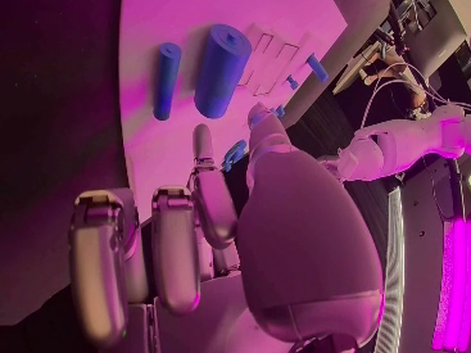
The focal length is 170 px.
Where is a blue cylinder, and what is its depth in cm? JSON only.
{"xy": [227, 49], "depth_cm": 9.8}
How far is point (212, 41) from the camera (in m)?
0.098
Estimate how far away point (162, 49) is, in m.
0.087
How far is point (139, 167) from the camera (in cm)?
17.4
